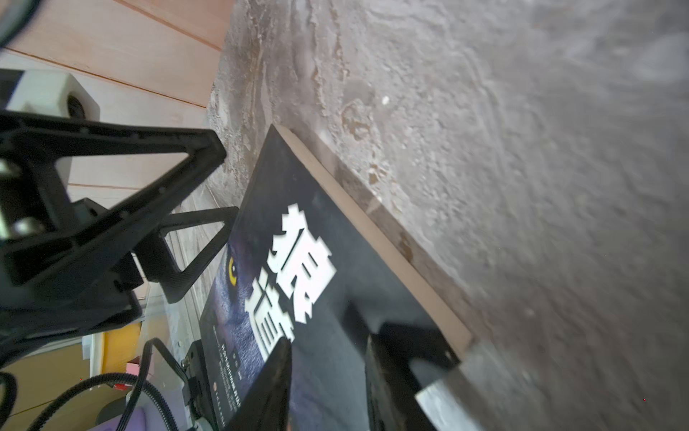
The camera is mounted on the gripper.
How far into the scene is the point at (x=107, y=220), counting from the camera? Report lengths in millimeters. -> 86 millimetres
Quick one: depth of the point at (x=601, y=355)? Report lengths in millimeters. -> 62 millimetres
Give me the range from the camera to the point at (x=528, y=143). Report lengths in millimeters. -> 71 millimetres
Find the distance between the point at (x=116, y=316) and the point at (x=528, y=143). Report lengths in millimeters. -> 186 millimetres
Looking at this photo, would you say the point at (x=184, y=401) is nearer to the camera than the point at (x=590, y=202)? True or false? -> false
Could you figure out which of the point at (x=401, y=400) and the point at (x=116, y=316) is farther away? -> the point at (x=116, y=316)
